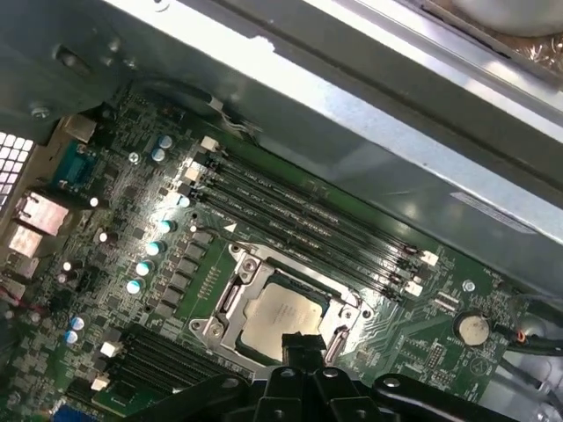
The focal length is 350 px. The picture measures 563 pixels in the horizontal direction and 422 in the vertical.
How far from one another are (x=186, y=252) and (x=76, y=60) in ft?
0.389

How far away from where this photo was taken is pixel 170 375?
8.71 inches

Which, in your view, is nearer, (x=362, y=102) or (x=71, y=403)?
(x=362, y=102)

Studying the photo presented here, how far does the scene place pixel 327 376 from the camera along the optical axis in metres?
0.114

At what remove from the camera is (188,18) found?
71 millimetres

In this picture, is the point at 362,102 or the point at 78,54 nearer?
the point at 362,102

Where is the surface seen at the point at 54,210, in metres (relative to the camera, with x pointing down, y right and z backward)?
(-0.003, -0.125, -0.191)

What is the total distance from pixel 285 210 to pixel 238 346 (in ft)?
0.301

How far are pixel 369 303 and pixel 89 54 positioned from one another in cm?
20.4

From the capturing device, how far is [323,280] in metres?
0.224

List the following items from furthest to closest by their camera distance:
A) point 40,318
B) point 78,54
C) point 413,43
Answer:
point 413,43 > point 40,318 > point 78,54

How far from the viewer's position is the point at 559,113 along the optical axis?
0.253 meters

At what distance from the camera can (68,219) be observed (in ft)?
0.644

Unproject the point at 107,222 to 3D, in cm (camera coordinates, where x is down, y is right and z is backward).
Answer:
(0.5, -11.1, -22.1)

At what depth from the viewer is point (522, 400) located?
0.249 meters

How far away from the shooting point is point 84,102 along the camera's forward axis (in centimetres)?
16.4

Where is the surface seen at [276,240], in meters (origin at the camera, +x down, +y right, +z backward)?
(0.016, -0.003, -0.224)

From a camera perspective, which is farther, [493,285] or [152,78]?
[493,285]

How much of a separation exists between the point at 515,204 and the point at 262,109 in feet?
0.334

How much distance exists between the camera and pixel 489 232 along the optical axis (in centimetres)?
14.5

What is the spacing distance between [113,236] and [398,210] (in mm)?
174

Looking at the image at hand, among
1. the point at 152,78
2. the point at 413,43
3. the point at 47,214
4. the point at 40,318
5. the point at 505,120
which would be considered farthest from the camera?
the point at 413,43
